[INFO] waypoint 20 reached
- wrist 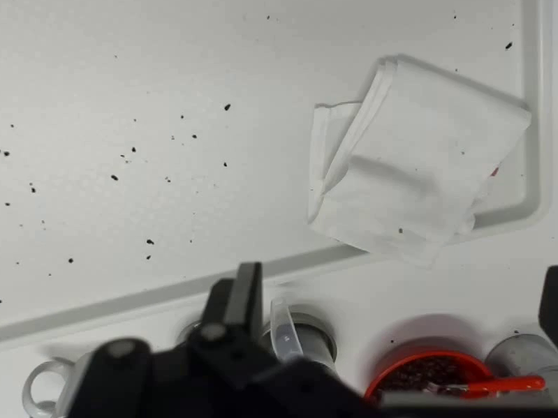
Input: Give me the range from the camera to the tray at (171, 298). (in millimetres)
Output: The tray at (171, 298) sits about 562 millimeters away.
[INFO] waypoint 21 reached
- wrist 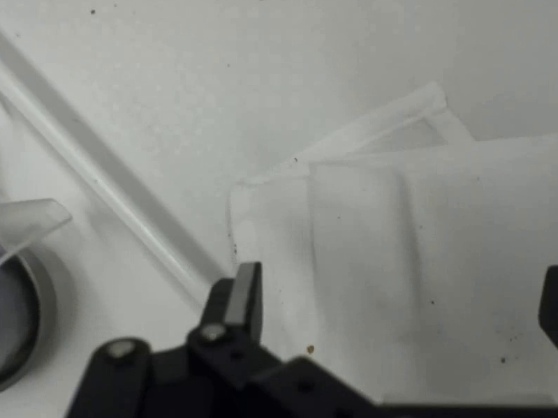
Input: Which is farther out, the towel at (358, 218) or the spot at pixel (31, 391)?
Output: The spot at pixel (31, 391) lies farther out.
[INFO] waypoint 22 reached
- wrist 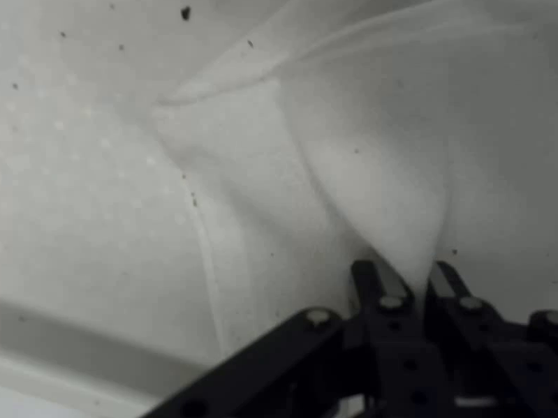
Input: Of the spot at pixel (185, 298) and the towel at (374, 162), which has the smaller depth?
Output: It looks like the towel at (374, 162) is nearer.
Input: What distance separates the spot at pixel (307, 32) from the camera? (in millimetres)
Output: I'd estimate 173 millimeters.
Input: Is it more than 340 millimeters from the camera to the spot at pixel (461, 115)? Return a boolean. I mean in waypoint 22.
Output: false
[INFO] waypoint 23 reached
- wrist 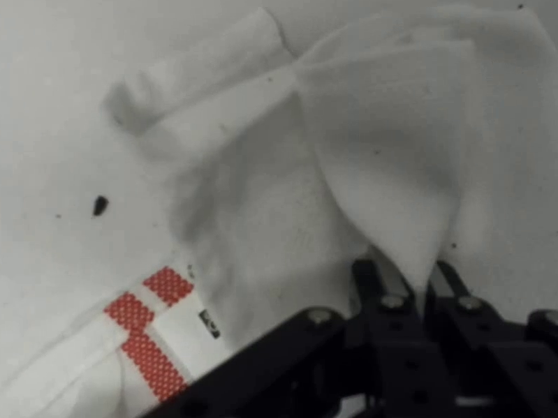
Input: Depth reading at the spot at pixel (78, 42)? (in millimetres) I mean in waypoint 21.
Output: The depth is 299 millimeters.
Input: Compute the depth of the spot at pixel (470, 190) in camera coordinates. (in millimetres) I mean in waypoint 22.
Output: Maybe 183 millimeters.
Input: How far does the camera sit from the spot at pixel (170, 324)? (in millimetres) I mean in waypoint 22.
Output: 199 millimeters or so.
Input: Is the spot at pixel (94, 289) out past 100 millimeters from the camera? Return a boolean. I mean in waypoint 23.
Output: true
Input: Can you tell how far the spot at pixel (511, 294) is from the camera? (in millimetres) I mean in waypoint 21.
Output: That's 269 millimeters.
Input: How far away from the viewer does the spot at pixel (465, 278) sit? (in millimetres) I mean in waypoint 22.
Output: Roughly 190 millimeters.
